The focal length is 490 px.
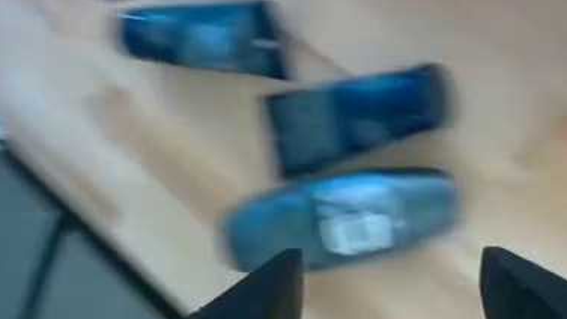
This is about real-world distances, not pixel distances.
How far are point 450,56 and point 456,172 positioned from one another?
5.2cm

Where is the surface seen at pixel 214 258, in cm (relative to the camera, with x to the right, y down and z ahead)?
(-4.1, 6.0, 30.5)

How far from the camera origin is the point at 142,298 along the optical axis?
1.132 feet

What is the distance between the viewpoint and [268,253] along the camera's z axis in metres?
0.229

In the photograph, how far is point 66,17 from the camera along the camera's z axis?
34.6 cm

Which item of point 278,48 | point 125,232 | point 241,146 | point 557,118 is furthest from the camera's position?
point 125,232

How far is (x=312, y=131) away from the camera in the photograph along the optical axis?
240 millimetres

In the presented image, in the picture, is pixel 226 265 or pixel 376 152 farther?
pixel 226 265

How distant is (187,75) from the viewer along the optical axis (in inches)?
11.71

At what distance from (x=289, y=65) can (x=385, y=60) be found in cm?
5.3

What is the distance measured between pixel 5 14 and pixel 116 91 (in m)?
0.117

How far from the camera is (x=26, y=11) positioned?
36.7cm

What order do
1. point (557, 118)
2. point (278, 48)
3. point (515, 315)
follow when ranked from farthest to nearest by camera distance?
point (278, 48)
point (557, 118)
point (515, 315)

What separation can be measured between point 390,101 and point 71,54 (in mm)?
235

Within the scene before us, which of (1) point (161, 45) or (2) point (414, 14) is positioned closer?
(2) point (414, 14)

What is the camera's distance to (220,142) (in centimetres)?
29.1

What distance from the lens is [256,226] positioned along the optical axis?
0.234 metres

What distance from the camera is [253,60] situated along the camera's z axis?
25.3 cm

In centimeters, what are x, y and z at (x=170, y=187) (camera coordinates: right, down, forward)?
(-6.8, 1.8, 31.7)

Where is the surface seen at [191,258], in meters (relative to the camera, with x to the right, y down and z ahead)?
(-0.056, 0.062, 0.315)

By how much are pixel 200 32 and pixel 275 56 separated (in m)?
0.038
